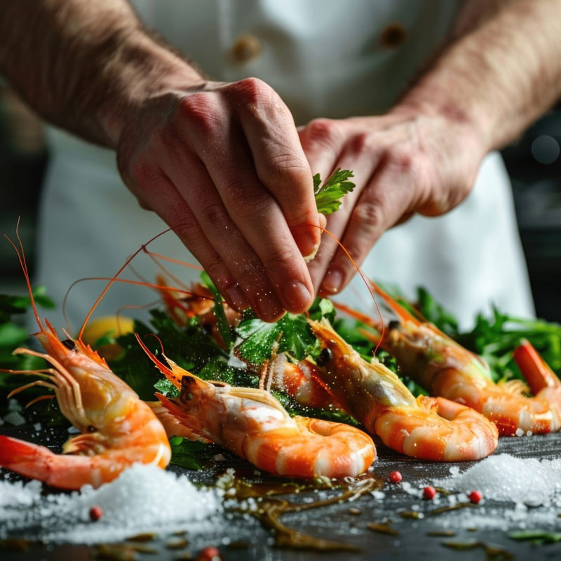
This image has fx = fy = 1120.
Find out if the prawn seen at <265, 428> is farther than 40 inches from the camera no
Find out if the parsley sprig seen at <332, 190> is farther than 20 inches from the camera yes
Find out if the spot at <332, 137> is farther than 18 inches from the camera yes
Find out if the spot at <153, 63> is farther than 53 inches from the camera no
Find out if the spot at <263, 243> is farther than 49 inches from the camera no
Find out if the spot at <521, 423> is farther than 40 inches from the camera no
